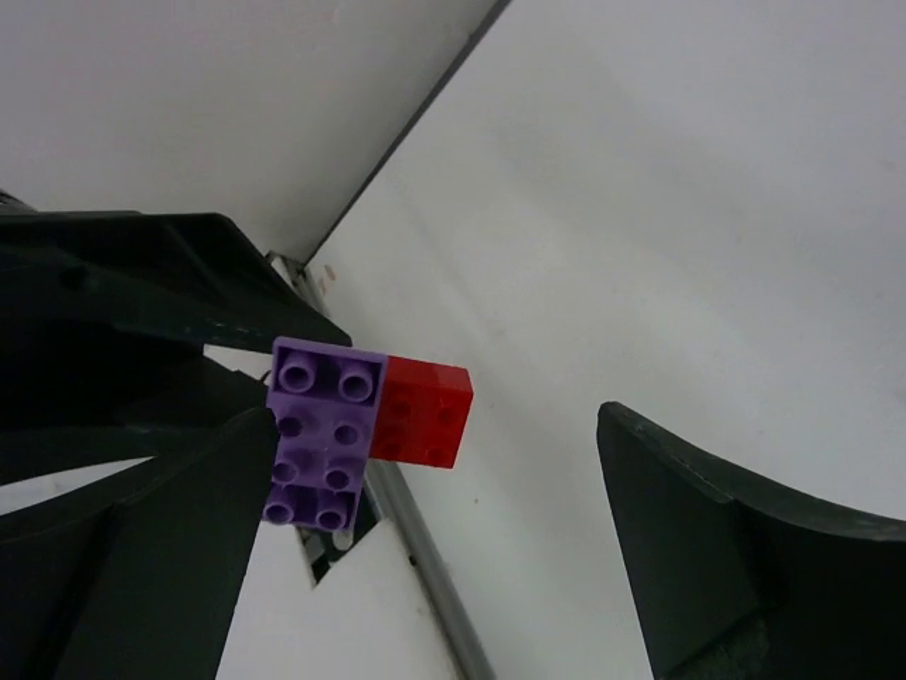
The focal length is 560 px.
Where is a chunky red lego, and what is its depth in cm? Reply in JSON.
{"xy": [426, 397], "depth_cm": 16.3}
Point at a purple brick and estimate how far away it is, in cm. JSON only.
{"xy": [326, 386], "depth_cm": 15.8}
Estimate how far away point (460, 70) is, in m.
0.596
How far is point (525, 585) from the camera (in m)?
0.420
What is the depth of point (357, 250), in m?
0.644
